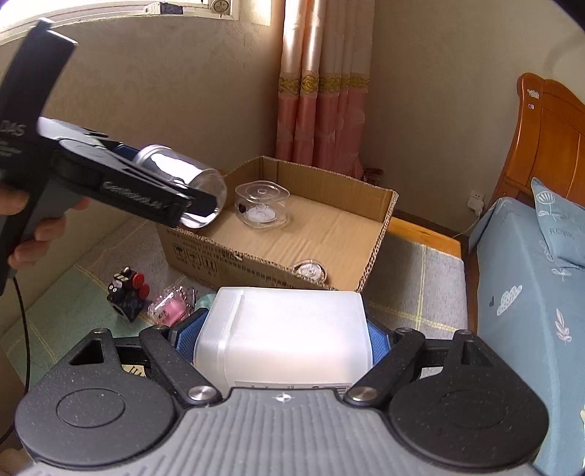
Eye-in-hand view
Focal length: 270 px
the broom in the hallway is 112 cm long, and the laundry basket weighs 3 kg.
Check whether the distance from the camera to the cardboard box @ (292,234) exceeds 80 cm.
no
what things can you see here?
there's an open box with clear containers, a few small colourful objects, a curtain, a bed with blue bedding, and a black gripper holding a clear container.
Less than 8.8 cm from the camera: is that where the spot at (264,294) is?
no
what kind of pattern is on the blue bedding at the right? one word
floral
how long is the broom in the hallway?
the broom in the hallway is 112 cm long.
What depth would a depth sensor at the camera report for the point @ (283,337)? Use a full sentence.
The photo places the point @ (283,337) at a depth of 10.8 cm.
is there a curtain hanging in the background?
yes, a pinkish one
